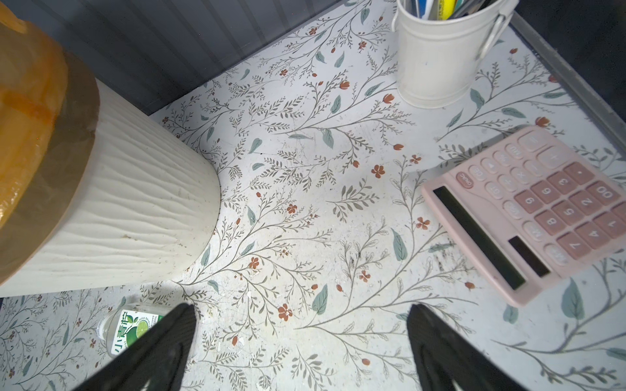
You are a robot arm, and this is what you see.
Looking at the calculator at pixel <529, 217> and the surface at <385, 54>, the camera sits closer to the calculator at pixel <529, 217>.
